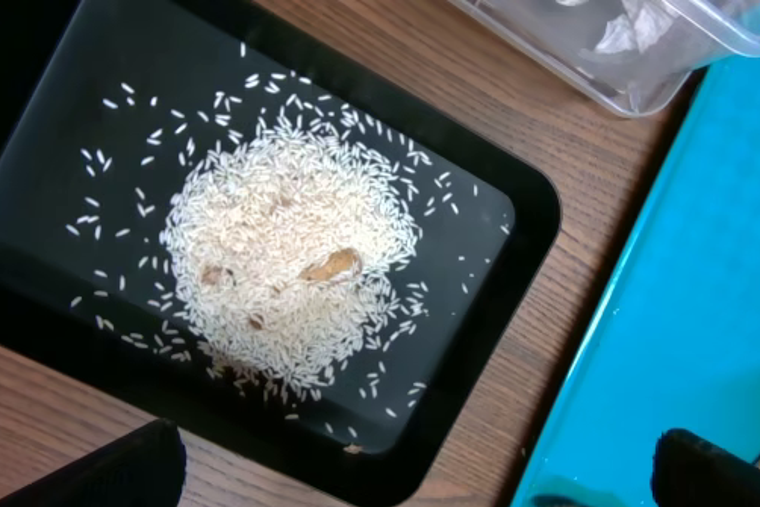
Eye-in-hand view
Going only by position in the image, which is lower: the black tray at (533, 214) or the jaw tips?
The jaw tips

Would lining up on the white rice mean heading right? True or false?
False

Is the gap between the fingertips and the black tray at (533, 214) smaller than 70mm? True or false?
False

